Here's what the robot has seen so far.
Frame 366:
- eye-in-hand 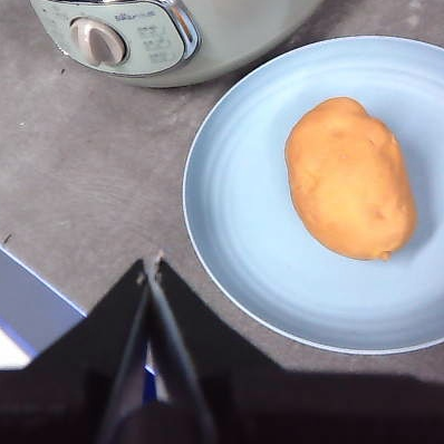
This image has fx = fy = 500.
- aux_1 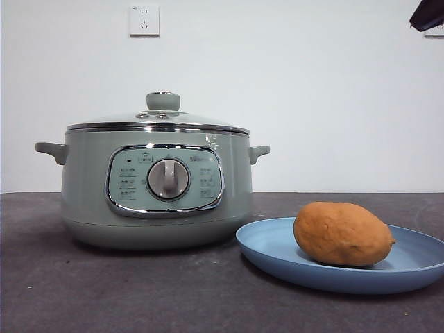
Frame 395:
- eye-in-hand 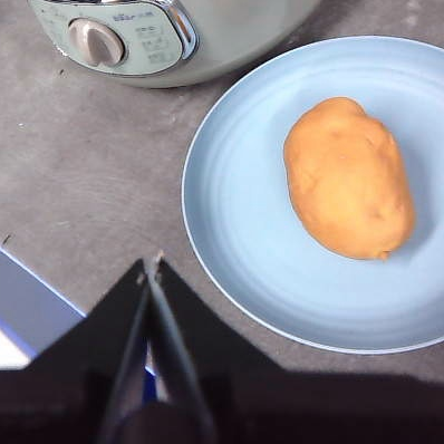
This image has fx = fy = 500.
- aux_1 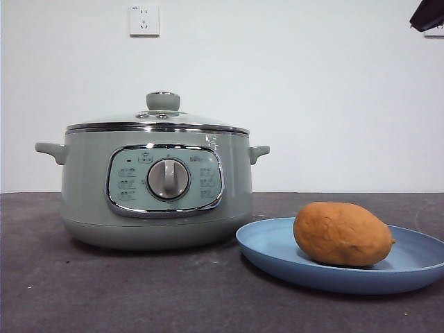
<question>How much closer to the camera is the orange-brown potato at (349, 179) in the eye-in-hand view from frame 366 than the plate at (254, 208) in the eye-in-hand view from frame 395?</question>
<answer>2.8 inches</answer>
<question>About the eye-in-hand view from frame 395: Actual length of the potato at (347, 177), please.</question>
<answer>approx. 3.6 inches</answer>
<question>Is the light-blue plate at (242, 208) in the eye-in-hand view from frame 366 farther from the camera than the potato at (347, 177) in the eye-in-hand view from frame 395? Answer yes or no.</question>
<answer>yes</answer>
